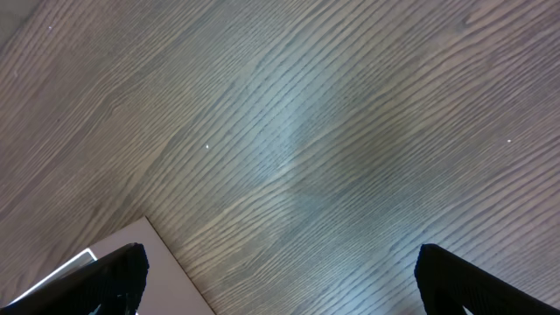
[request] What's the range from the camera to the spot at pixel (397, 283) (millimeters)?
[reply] 358
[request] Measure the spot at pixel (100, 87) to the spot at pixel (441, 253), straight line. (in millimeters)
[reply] 435
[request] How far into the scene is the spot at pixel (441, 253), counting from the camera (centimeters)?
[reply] 8.2
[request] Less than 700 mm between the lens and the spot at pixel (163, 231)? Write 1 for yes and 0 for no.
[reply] 1
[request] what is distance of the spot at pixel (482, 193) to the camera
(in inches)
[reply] 13.0
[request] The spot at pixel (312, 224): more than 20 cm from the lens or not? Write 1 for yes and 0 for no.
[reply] 1
